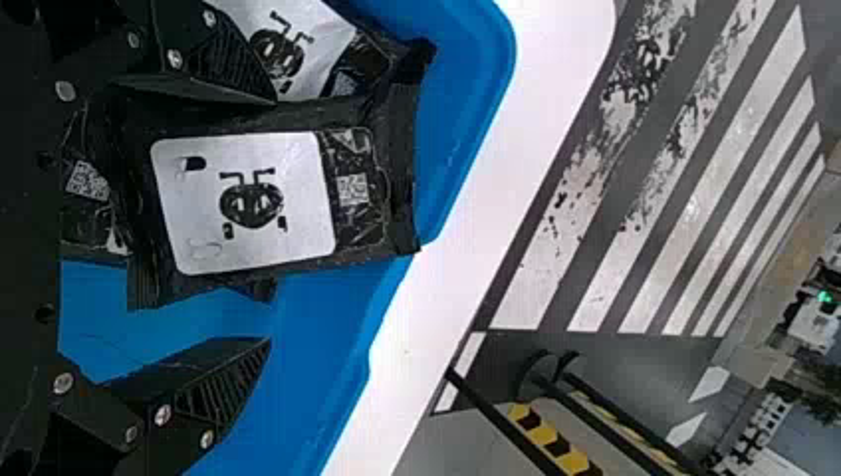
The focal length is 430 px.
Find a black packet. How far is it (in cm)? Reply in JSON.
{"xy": [143, 121], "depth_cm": 16.5}
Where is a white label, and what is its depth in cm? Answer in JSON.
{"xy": [240, 183], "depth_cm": 17.4}
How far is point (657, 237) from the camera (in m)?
2.656
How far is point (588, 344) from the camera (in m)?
2.662
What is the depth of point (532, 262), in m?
1.899
